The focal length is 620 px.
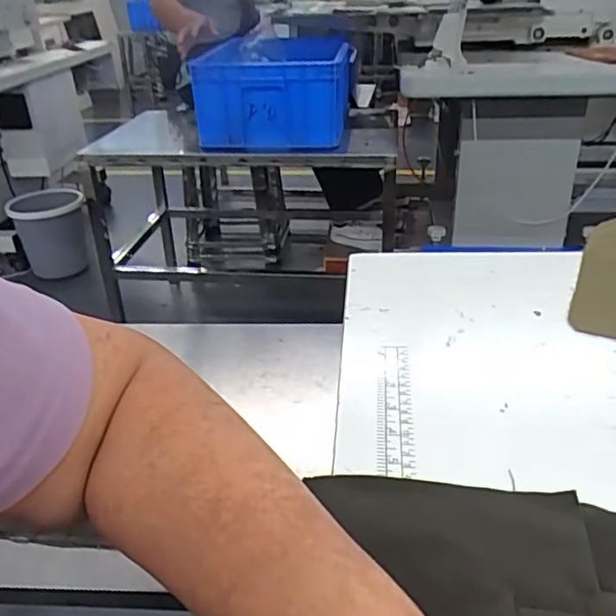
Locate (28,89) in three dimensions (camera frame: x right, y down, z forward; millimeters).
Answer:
(-968, -756, 2140)

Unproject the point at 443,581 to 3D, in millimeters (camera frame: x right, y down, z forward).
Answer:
(64, 129, 290)

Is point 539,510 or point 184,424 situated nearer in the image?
point 184,424

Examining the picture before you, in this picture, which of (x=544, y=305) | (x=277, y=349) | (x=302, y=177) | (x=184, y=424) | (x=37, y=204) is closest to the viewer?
(x=184, y=424)

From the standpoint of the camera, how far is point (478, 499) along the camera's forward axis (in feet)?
1.098

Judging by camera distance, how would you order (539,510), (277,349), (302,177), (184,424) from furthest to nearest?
(302,177) → (277,349) → (539,510) → (184,424)

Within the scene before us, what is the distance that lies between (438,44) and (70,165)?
146.7cm

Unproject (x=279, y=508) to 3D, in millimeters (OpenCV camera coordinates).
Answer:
(-12, 84, 259)

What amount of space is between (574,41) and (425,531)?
1.975 meters

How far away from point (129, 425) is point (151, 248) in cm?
209.2

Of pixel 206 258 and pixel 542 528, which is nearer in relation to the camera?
pixel 542 528

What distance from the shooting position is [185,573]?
10.39 inches

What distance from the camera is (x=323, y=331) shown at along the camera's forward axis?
1.010m

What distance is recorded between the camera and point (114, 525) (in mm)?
295

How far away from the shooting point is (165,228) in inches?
86.60

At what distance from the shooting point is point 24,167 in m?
2.294

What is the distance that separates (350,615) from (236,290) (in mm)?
1819

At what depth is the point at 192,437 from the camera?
0.287 meters

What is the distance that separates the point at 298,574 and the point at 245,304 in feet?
5.982

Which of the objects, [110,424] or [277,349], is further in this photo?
[277,349]

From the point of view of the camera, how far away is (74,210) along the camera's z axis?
2.281m

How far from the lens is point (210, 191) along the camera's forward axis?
8.282 ft

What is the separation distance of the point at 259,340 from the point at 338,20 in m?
1.136
